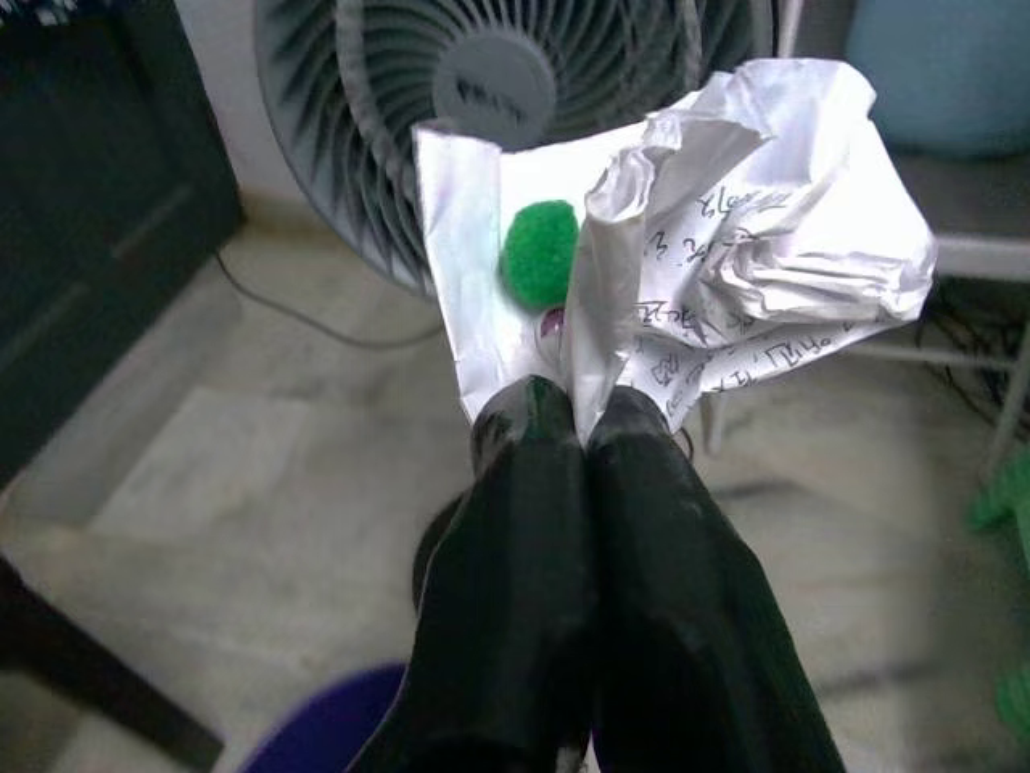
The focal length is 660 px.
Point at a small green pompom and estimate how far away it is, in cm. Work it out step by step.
Position in the image: (538, 243)
Edge pixels: (527, 310), (545, 202)
Apparent size = √((545 − 527)² + (310 − 202)²) = 109 px
Actual size ≈ 2.0 cm
Distance = focal length × actual size / apparent size = 660 × 2.0 / 109 = 12.1 cm
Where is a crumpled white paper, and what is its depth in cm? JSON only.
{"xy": [725, 240], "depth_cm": 10.5}
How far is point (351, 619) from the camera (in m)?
0.823
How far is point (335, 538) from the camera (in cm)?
88.9
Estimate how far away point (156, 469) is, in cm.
96.5
